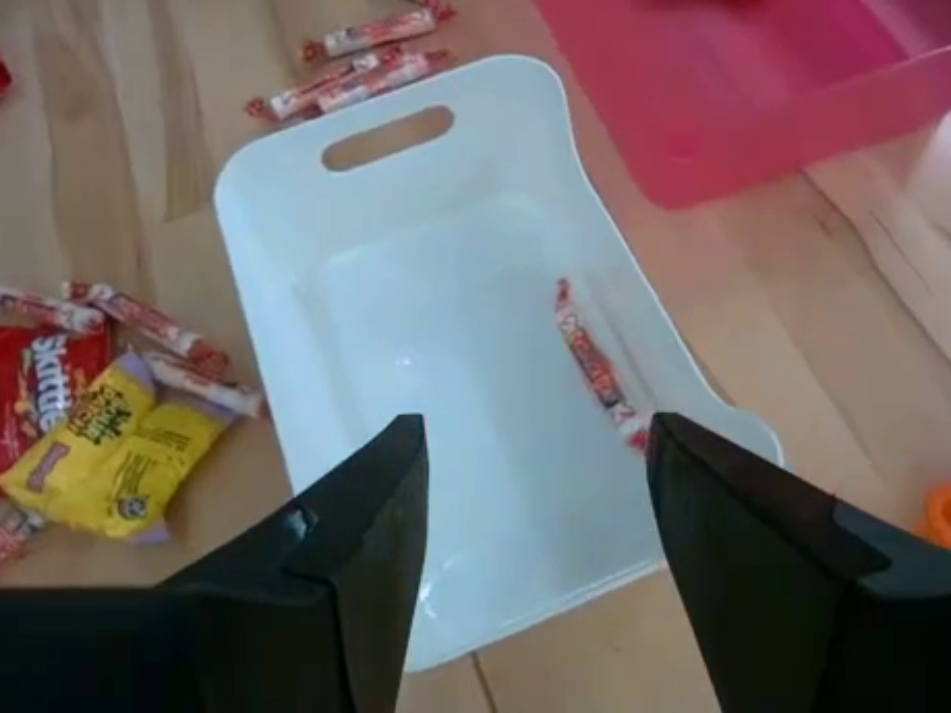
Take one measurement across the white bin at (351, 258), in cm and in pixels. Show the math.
True size: about 14.4 cm
Edge pixels: (284, 460), (629, 250)
Size in the image = sqrt((629 - 284)^2 + (460 - 250)^2) = 404 px
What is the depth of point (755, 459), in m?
0.088
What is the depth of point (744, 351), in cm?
29.4
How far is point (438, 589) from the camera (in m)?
0.257
